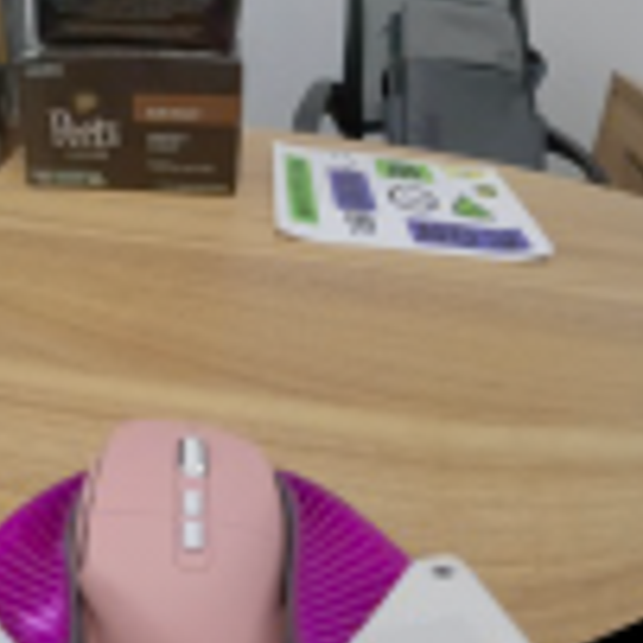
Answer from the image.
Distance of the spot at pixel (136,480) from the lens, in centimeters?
~12.1 centimeters.
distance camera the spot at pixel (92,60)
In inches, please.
~11.4 inches.
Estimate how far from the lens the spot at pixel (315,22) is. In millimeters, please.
~1394 millimeters.
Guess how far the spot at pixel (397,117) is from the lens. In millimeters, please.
~973 millimeters.
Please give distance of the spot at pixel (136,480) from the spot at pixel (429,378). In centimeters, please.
~17.8 centimeters.
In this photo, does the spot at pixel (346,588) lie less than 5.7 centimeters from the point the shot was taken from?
Nope.
